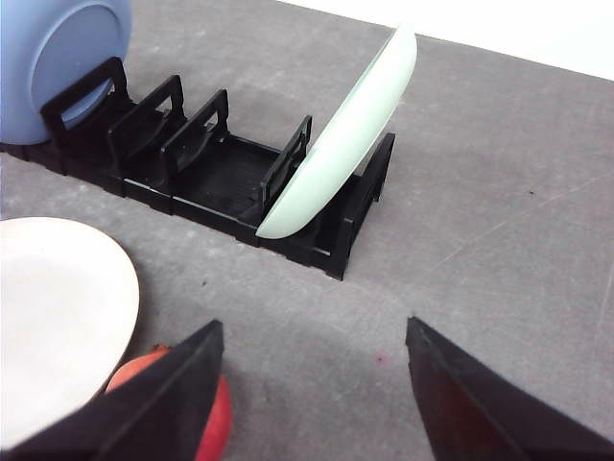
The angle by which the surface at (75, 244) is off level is 30°.
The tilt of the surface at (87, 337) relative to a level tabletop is 12°.
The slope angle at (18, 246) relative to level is 30°.
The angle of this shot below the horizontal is 51°.
